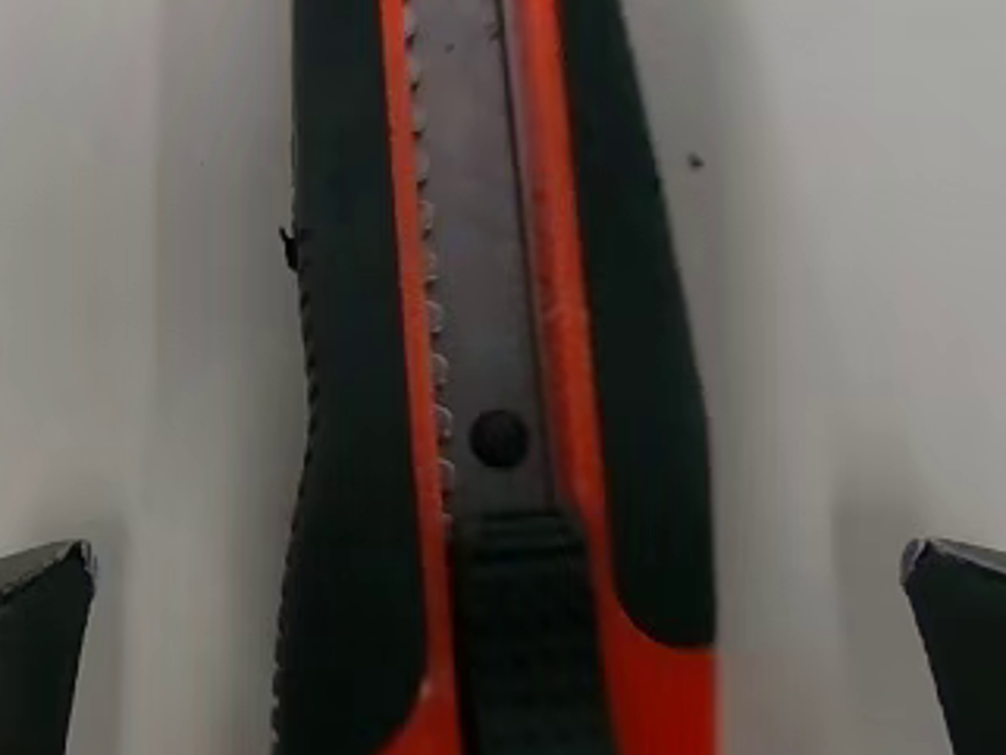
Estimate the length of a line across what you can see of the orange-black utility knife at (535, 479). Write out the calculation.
Real size ~ 3.4 cm
Edges: (302, 479), (709, 479)
Size in pixels = 709 - 302 = 407 px
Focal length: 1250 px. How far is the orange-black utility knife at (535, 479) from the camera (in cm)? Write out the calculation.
Distance from the camera = focal length * real size / size in pixels = 1250 * 3.4 / 407 = 10.4 cm
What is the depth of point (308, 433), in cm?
10.4
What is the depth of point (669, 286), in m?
0.11
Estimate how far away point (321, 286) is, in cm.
10.5
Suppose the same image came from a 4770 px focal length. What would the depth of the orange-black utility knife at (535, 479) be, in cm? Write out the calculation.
Distance from the camera = focal length * real size / size in pixels = 4770 * 3.4 / 407 = 39.8 cm
